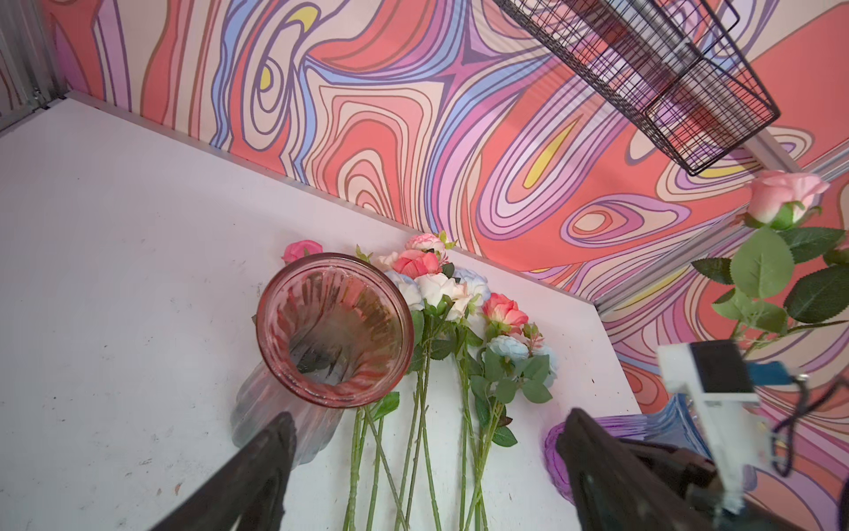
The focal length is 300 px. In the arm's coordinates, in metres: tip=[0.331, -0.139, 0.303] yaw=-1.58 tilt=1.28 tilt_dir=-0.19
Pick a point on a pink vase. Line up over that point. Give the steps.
Pink vase: pixel (330, 331)
Spot straight below the gripper: (264, 524)
Offset right in the picture ≈ -0.009 m, ignoring height (the point only appears right of the landing spot because of the viewpoint)
Offset up in the picture ≈ 0.106 m
Picture right, in the arm's axes = (cos(yaw), sin(yaw)) = (cos(-1.58), sin(-1.58)) = (-0.009, -1.000)
Picture up, in the arm's axes = (-sin(yaw), cos(yaw)) = (1.000, -0.009)
Move = offset right × picture right + offset up × picture up = -0.009 × (-0.009, -1.000) + 0.106 × (1.000, -0.009) = (0.106, 0.008) m
New position = tip + move = (0.331, -0.139) + (0.106, 0.008) = (0.437, -0.131) m
Length of the move = √(0.106² + 0.008²) = 0.106 m
Lined up before moving (within 0.02 m)? 0.106 ≥ 0.02, so no
